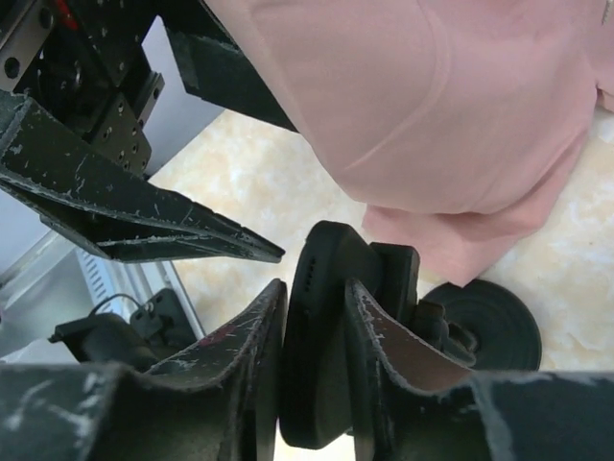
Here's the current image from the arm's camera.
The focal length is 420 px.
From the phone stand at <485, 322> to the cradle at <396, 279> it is 211 mm.
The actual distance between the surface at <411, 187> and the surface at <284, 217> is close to 242 mm.
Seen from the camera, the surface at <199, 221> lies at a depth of 166 mm.
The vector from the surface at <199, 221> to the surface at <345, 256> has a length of 61 mm.
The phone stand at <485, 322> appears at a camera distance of 349 mm.
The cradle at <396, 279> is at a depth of 182 mm.
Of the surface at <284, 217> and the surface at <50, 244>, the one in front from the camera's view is the surface at <284, 217>.
